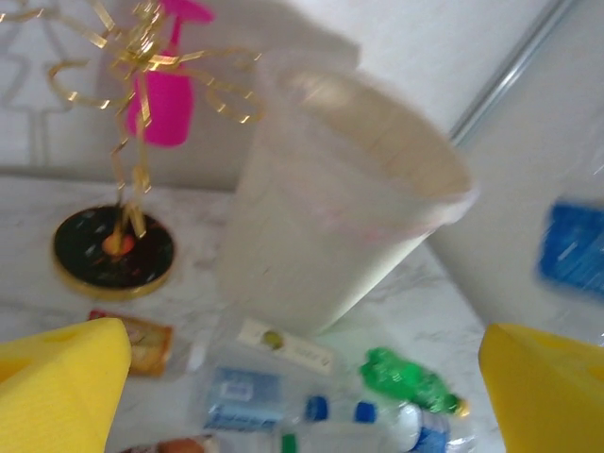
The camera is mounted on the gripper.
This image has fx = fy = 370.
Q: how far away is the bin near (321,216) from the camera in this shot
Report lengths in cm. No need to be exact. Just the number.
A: 36
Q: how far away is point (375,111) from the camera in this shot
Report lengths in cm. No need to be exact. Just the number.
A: 54
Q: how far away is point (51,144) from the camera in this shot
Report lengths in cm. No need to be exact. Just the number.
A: 54
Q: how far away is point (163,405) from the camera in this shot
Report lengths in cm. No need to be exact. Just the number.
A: 41
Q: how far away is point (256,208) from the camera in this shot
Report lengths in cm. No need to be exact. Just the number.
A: 41
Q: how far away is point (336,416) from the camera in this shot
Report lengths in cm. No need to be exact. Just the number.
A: 47
